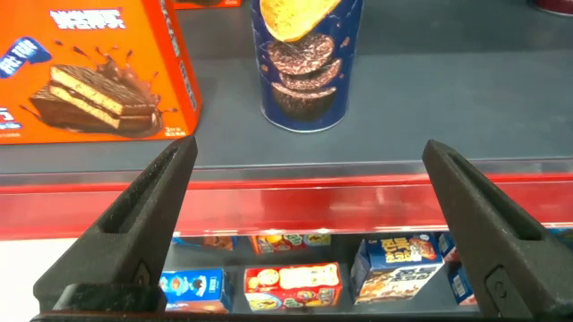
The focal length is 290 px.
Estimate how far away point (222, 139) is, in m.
0.214
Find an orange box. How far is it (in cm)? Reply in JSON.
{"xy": [98, 83], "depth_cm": 17.9}
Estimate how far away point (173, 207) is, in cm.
10.1
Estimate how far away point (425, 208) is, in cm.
19.7
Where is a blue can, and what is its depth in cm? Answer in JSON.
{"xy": [305, 29], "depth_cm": 16.0}
